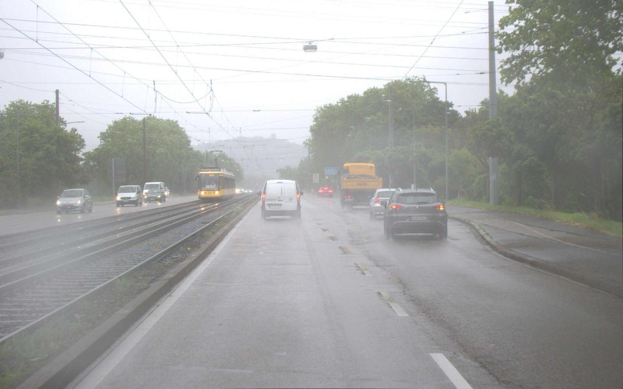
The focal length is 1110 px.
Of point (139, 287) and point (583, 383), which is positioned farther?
point (139, 287)

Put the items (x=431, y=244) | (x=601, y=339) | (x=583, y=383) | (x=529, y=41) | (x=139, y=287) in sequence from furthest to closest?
(x=431, y=244), (x=529, y=41), (x=139, y=287), (x=601, y=339), (x=583, y=383)

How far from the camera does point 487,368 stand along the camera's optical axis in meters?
9.96

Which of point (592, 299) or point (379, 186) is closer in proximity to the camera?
point (592, 299)

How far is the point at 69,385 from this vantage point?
325 inches

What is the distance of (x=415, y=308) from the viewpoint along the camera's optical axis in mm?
14936

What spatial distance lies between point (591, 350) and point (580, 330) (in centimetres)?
157

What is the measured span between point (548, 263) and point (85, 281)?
915 cm

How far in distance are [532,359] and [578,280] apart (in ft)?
28.1

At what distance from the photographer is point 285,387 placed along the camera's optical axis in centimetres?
897

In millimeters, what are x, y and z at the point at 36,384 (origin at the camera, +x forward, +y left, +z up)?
(8987, 2209, -1563)

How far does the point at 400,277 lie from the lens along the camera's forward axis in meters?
20.4

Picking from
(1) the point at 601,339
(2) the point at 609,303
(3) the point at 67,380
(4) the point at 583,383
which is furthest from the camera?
(2) the point at 609,303

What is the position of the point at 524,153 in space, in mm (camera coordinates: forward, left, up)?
(53625, -10365, 1763)

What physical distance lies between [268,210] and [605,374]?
127 ft

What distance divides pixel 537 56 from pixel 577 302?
10859 mm

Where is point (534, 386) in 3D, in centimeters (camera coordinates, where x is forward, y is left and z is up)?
(895, -181, -157)

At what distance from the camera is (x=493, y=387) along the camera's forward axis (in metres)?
8.94

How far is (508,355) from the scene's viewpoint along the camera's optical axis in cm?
1055

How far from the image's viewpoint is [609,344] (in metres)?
11.4

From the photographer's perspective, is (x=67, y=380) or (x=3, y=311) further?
(x=3, y=311)

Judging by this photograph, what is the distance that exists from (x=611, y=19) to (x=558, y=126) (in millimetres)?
20367

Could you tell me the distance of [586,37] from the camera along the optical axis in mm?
22450
